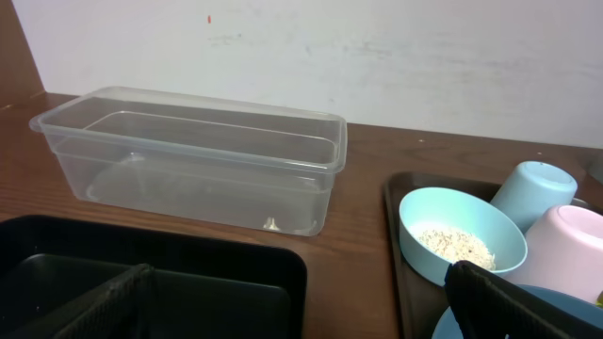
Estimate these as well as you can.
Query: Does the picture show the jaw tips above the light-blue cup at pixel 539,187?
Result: no
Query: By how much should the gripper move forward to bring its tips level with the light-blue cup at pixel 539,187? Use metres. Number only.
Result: 0.205
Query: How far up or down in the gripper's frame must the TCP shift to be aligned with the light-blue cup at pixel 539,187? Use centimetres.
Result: down: 8.3
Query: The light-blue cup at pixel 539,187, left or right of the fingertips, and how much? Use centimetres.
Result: right: 24.6
